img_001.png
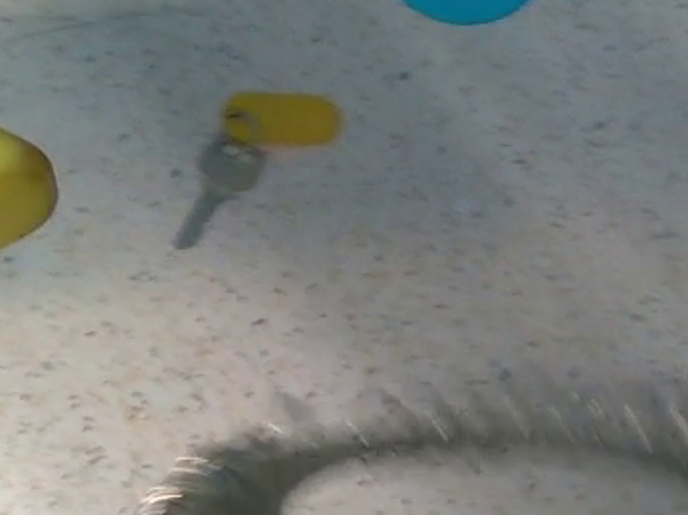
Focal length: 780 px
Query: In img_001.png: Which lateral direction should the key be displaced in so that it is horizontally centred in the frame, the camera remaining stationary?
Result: right
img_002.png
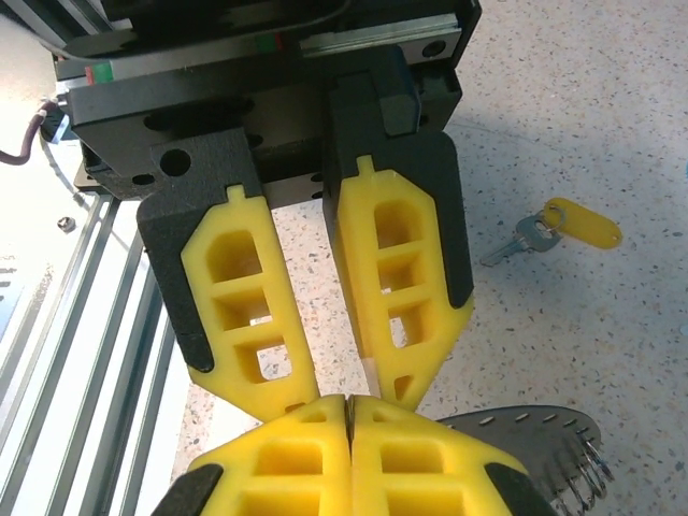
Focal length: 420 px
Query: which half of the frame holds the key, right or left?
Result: right
